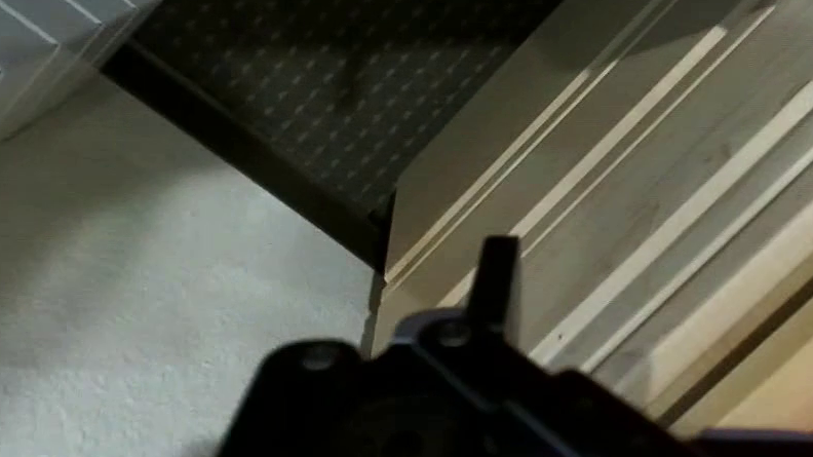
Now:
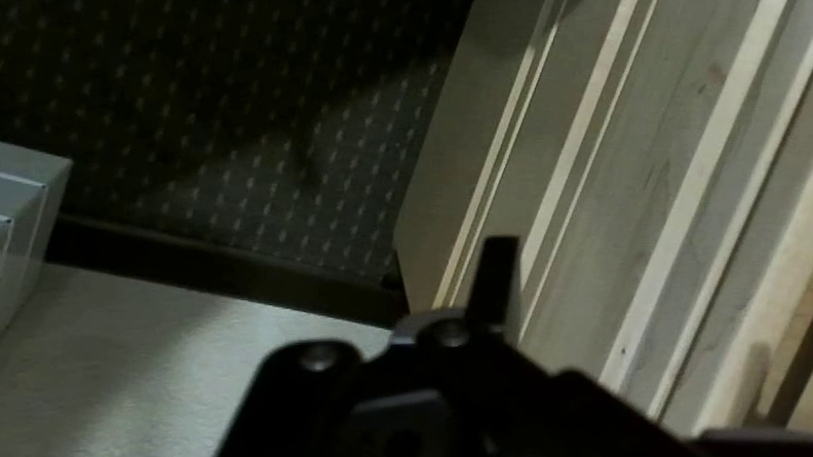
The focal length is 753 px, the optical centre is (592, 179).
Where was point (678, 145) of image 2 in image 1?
[671, 194]
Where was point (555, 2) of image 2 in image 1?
[624, 41]
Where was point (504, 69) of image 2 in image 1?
[556, 78]
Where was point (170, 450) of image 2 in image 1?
[140, 273]
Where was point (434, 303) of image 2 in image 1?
[411, 251]
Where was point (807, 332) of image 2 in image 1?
[706, 371]
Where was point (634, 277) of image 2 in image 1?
[593, 283]
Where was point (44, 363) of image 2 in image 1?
[67, 155]
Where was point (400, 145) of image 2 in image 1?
[438, 103]
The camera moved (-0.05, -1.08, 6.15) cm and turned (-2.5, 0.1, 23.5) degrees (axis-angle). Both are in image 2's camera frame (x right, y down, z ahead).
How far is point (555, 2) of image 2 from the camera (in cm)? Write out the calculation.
Match in image 1: (624, 41)
Lens distortion: small
Corrected for the turn = (624, 41) rotated by (2.5, -0.1, -23.5) degrees = (558, 7)
Parallax in y = 7 - 2 = 5 px, too small to triangulate
Depth ≈ 56.7 cm
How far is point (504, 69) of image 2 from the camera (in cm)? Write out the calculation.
Match in image 1: (556, 78)
Lens distortion: small
Corrected for the turn = (556, 78) rotated by (2.5, -0.1, -23.5) degrees = (510, 68)
Parallax in x = 510 - 504 = 6 px, too small to triangulate
Depth ≈ 64.3 cm
